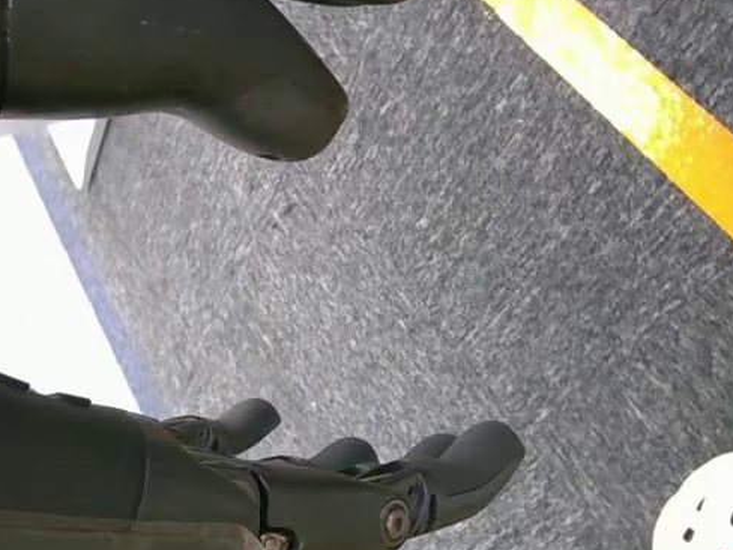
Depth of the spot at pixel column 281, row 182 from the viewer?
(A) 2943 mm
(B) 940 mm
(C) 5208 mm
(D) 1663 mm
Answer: (B) 940 mm
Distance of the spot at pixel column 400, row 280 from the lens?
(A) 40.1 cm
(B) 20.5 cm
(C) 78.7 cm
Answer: (C) 78.7 cm
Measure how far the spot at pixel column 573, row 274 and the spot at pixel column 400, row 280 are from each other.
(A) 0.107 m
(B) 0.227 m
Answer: (B) 0.227 m
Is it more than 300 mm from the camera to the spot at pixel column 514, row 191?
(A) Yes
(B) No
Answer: (A) Yes
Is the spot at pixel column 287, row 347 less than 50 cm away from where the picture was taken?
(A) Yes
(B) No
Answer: (B) No
